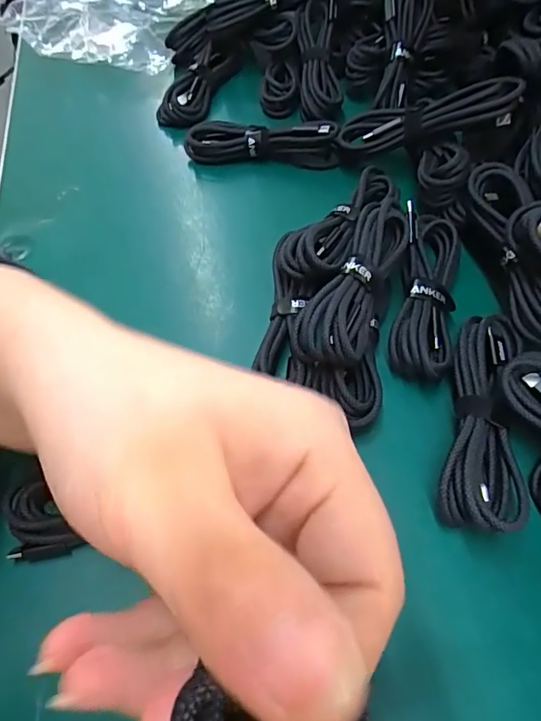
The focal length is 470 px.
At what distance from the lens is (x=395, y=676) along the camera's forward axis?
19.6 cm

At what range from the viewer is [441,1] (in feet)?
1.257

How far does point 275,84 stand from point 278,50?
4.0 cm

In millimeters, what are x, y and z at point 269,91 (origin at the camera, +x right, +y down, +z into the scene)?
(-1, -220, 384)

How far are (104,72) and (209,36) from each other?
10.0cm

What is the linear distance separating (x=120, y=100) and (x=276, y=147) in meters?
0.175

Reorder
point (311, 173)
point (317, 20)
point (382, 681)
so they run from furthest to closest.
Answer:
point (317, 20) > point (311, 173) > point (382, 681)

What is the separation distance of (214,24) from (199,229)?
20.4 cm

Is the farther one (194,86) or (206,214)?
(194,86)

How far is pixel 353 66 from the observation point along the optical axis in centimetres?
37.7

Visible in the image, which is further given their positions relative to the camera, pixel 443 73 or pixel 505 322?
pixel 443 73

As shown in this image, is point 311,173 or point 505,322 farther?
point 311,173

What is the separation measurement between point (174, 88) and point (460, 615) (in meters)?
0.405

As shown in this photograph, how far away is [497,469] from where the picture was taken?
0.212 meters

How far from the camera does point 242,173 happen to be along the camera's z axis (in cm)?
35.4

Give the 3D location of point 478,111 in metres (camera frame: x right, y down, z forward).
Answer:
(0.129, -0.154, 0.290)

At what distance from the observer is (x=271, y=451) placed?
0.325 ft

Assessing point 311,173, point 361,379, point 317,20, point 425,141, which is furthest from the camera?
point 317,20

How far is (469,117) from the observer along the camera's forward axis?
11.63 inches

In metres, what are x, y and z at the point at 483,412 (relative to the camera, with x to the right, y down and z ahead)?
(0.100, 0.024, 0.219)

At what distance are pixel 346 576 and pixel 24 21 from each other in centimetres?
52.1

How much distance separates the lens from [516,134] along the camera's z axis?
1.054 ft

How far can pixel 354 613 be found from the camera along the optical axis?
9.2 centimetres
